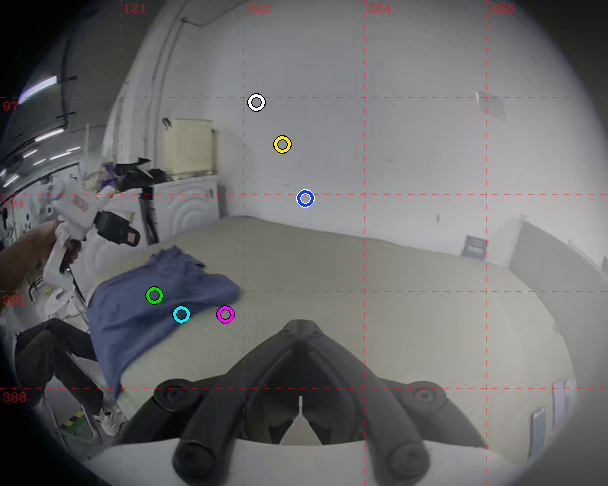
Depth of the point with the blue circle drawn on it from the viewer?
Roughly 115.4 centimeters.
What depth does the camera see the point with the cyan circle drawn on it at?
It's roughly 38.4 centimeters from the lens.
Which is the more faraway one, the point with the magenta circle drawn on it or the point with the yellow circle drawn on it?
The point with the yellow circle drawn on it lies farther out.
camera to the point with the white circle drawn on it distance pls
105.8 centimeters from the camera.
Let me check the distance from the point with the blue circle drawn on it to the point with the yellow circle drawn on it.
Close to 40.7 centimeters.
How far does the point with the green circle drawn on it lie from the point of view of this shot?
I'd say 41.7 centimeters.
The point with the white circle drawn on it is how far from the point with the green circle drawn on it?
About 138.3 centimeters.
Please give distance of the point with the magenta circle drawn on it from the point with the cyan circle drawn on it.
About 12.7 centimeters, straight-line.
